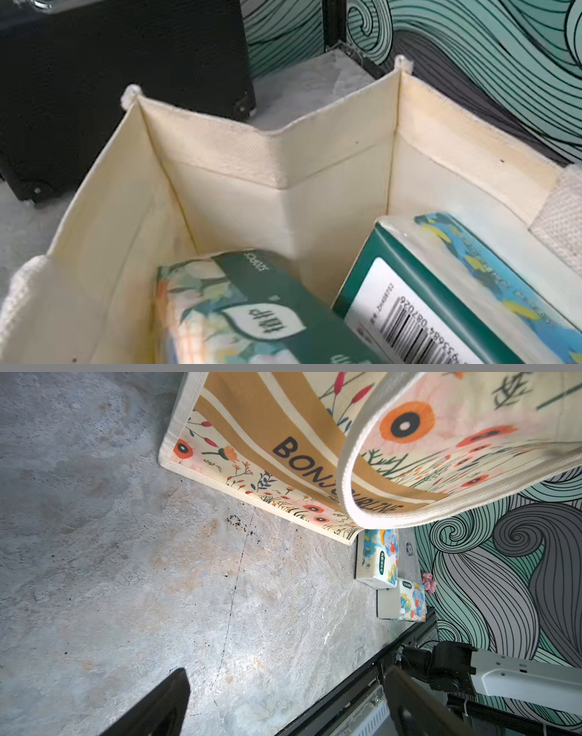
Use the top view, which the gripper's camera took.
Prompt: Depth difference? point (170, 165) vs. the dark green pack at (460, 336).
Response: 0.054 metres

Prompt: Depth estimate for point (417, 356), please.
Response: 0.186 metres

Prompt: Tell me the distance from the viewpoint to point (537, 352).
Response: 0.160 metres

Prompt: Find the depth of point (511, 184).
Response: 0.183 metres

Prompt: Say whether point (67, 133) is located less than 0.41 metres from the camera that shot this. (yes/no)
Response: No

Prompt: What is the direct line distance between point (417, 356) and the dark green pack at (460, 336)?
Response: 0.023 metres

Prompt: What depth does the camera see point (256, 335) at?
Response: 0.169 metres

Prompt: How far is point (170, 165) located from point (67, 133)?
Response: 0.385 metres

